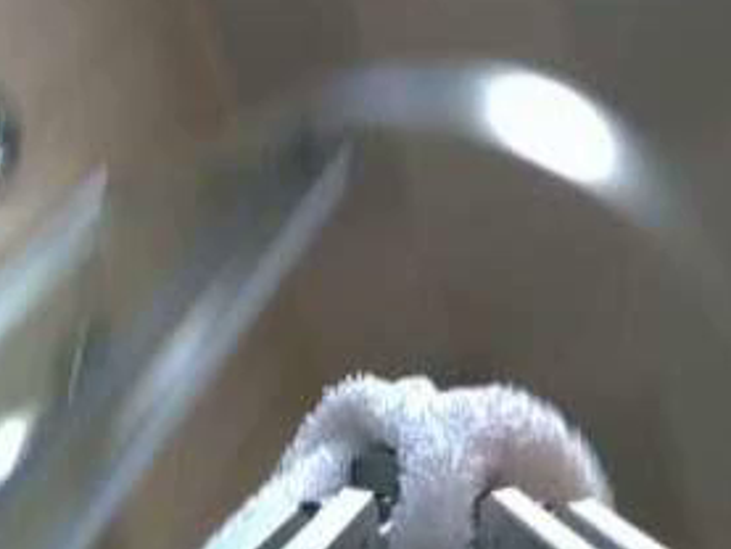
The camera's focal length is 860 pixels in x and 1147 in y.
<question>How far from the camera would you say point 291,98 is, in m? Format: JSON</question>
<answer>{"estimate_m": 1.192}</answer>
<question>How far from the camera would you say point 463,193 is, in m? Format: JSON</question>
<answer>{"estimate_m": 1.092}</answer>
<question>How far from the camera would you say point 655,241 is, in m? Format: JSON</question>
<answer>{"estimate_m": 1.054}</answer>
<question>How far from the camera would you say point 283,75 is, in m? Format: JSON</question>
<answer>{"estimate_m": 1.187}</answer>
